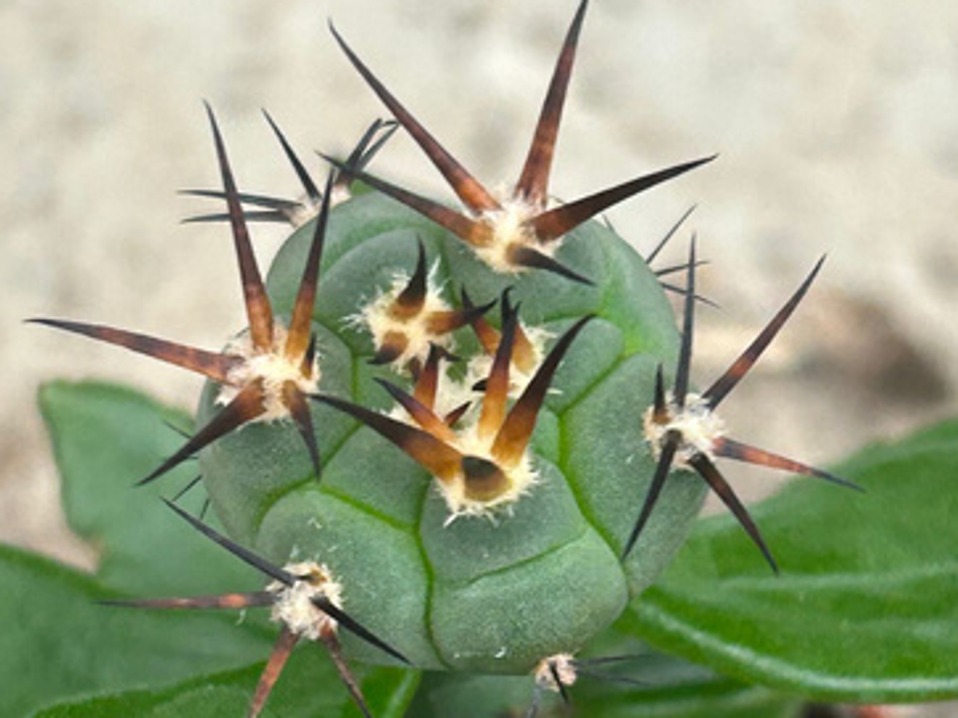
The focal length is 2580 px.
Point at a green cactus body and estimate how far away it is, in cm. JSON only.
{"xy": [407, 513], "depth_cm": 11.6}
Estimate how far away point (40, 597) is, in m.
0.137
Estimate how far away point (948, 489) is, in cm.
13.7
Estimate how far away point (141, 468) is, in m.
0.158
